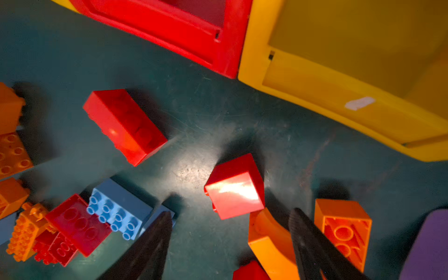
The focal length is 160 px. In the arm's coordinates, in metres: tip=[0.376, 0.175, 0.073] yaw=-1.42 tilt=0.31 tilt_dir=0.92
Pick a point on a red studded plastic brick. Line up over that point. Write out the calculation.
Red studded plastic brick: at (123, 121)
Spot straight below the gripper: (229, 194)
Offset right in the image ≈ -0.089 m
Offset up in the image ≈ 0.046 m
Image right, in the arm's axes = (cos(yaw), sin(yaw)) = (cos(-1.42), sin(-1.42)) = (0.150, -0.989)
Image up, in the arm's axes = (-sin(yaw), cos(yaw)) = (0.989, 0.150)
Move = offset right · image right + offset up · image up = -0.089 · (0.150, -0.989) + 0.046 · (0.989, 0.150) = (0.032, 0.095) m
New position = tip + move = (0.376, 0.175) + (0.032, 0.095) = (0.408, 0.270) m
Distance to move = √(0.032² + 0.095²) = 0.100 m
Lined up before moving (within 0.02 m)? 0.100 ≥ 0.02, so no
